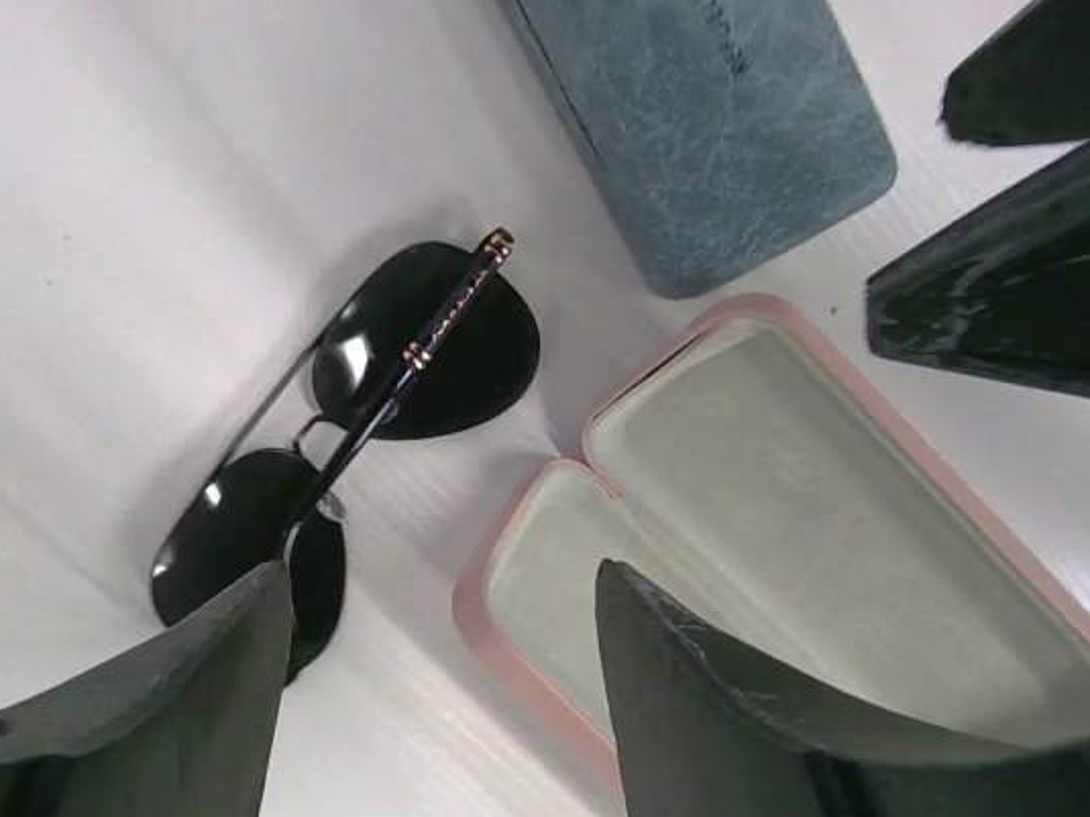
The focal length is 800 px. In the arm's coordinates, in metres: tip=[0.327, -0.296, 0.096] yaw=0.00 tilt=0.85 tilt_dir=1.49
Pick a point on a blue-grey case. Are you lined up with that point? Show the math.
Blue-grey case: pixel (720, 119)
Going straight down, the gripper lands at: (420, 537)
Offset right in the picture ≈ 0.076 m
Offset up in the picture ≈ 0.109 m
Picture right, in the arm's axes = (cos(yaw), sin(yaw)) = (cos(0.00), sin(0.00)) = (1.000, 0.000)
Picture up, in the arm's axes = (-sin(yaw), cos(yaw)) = (0.000, 1.000)
Move = offset right · picture right + offset up · picture up = 0.076 · (1.000, 0.000) + 0.109 · (0.000, 1.000) = (0.076, 0.109) m
Target = tip + move = (0.327, -0.296) + (0.076, 0.109) = (0.403, -0.187) m
Length of the move = √(0.076² + 0.109²) = 0.133 m
Lined up (within 0.02 m)? 0.133 ≥ 0.02, so no
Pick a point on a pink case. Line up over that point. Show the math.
Pink case: pixel (956, 492)
Going straight down, the gripper lands at: (420, 537)
Offset right in the picture ≈ 0.131 m
Offset up in the picture ≈ 0.014 m
Picture right, in the arm's axes = (cos(yaw), sin(yaw)) = (cos(0.00), sin(0.00)) = (1.000, 0.000)
Picture up, in the arm's axes = (-sin(yaw), cos(yaw)) = (0.000, 1.000)
Move = offset right · picture right + offset up · picture up = 0.131 · (1.000, 0.000) + 0.014 · (0.000, 1.000) = (0.131, 0.014) m
Target = tip + move = (0.327, -0.296) + (0.131, 0.014) = (0.458, -0.282) m
Length of the move = √(0.131² + 0.014²) = 0.132 m
Lined up before the move (within 0.02 m)? 0.132 ≥ 0.02, so no
